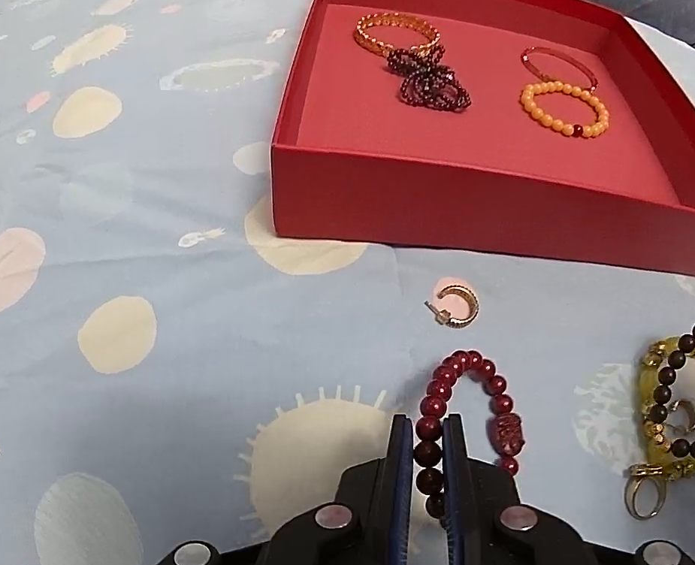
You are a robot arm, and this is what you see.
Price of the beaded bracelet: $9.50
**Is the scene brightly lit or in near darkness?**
Brightly lit

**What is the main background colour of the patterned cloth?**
Blue

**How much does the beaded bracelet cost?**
$9.50

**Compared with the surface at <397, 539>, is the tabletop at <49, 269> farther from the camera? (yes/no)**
yes

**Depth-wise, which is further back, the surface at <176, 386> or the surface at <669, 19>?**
the surface at <669, 19>

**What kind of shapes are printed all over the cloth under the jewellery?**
Rounded spots and blobs

